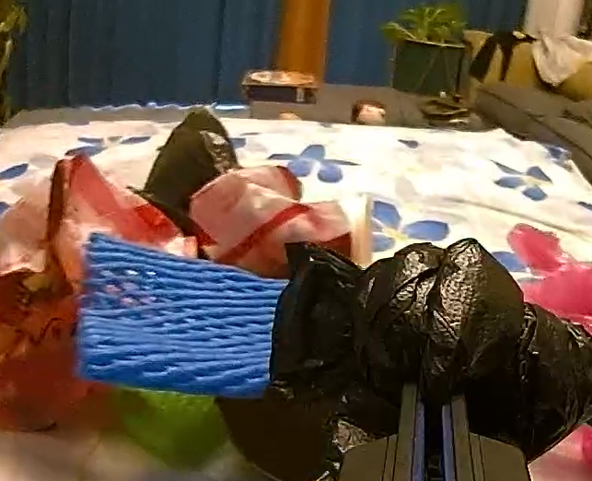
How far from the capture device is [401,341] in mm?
115

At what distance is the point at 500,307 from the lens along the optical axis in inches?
4.45

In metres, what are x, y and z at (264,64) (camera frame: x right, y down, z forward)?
(-0.219, -1.050, 3.273)

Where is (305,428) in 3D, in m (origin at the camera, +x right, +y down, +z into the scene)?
(0.002, 0.073, 0.213)

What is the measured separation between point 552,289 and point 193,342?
0.198 meters

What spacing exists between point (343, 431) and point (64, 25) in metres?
3.503

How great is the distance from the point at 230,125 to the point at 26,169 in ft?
0.868

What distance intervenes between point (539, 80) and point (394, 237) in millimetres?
2586

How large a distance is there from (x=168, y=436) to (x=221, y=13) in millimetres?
3239

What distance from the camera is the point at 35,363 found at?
237 millimetres

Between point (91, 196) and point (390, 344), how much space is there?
194 mm

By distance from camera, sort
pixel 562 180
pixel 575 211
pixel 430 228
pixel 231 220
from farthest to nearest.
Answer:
pixel 562 180
pixel 575 211
pixel 430 228
pixel 231 220

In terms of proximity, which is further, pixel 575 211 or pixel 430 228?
pixel 575 211

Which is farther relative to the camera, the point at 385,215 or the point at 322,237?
the point at 385,215

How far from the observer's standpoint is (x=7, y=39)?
209.4cm

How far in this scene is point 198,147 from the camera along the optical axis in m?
0.408

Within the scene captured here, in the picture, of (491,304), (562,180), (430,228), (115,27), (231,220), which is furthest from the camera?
(115,27)

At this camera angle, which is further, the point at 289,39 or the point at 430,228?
the point at 289,39

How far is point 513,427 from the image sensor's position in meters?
0.111

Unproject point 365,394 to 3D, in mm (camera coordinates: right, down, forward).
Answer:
(15, 35, 124)

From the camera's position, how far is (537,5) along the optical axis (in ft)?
10.009

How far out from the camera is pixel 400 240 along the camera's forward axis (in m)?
0.443

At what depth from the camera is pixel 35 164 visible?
0.559 m
